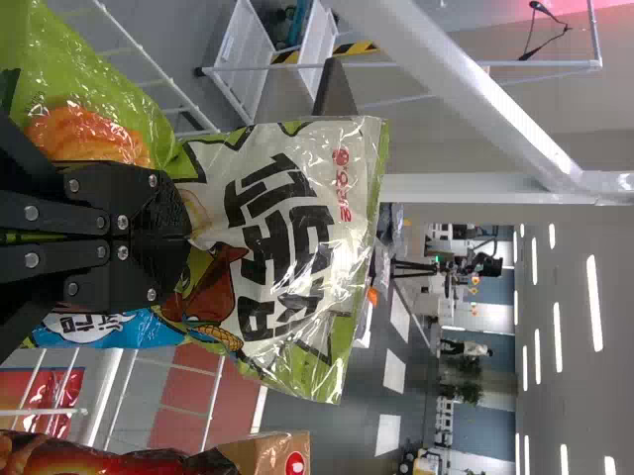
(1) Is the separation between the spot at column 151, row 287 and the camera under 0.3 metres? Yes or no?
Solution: yes
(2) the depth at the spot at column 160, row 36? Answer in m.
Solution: 1.59
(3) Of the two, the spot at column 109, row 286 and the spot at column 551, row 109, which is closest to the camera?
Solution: spot at column 109, row 286
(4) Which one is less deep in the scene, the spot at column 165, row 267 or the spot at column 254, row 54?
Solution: spot at column 165, row 267
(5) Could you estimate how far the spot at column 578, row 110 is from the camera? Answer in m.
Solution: 1.52
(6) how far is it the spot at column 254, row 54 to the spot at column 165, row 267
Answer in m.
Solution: 2.21
